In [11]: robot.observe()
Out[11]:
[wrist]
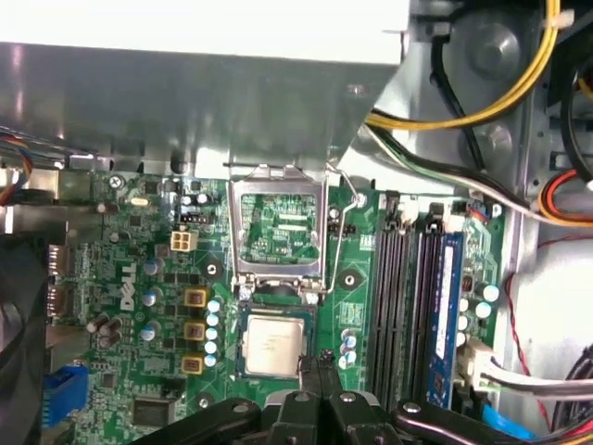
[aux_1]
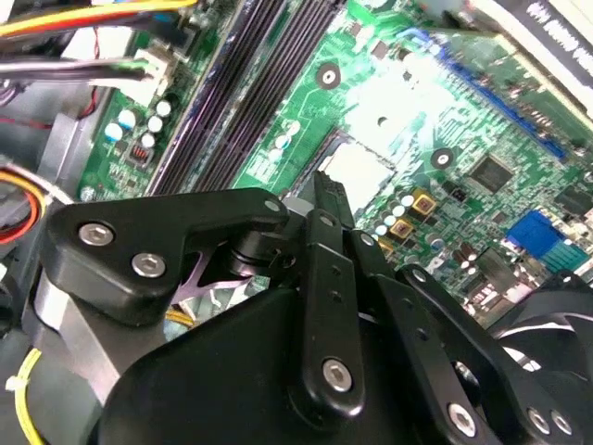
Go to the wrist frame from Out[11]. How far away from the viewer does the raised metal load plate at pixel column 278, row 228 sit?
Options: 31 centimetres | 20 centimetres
20 centimetres
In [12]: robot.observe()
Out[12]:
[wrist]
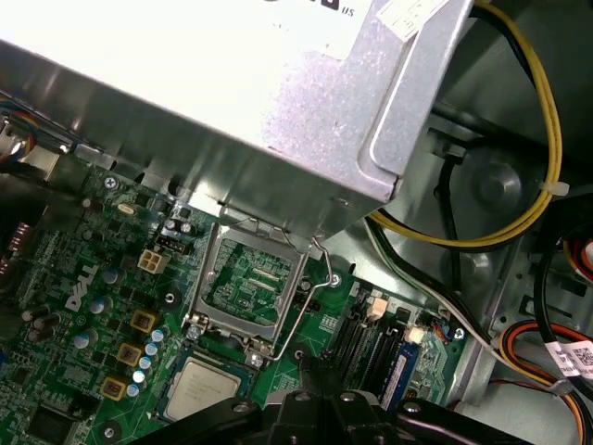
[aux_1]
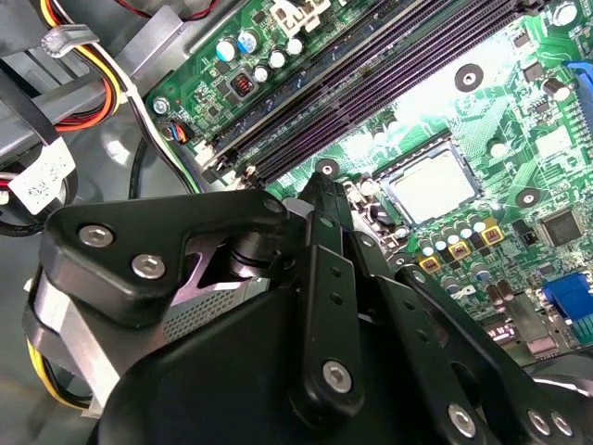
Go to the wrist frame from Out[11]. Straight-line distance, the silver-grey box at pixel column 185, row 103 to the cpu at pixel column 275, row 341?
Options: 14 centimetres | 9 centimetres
14 centimetres
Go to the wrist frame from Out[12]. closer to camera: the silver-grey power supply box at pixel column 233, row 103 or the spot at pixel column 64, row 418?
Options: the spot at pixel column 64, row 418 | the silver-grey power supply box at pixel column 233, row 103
the silver-grey power supply box at pixel column 233, row 103
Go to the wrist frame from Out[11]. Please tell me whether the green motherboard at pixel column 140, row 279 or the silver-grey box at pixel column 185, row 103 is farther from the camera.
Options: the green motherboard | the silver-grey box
the green motherboard
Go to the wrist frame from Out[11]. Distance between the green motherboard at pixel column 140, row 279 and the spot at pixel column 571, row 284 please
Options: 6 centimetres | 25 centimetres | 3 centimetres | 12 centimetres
25 centimetres
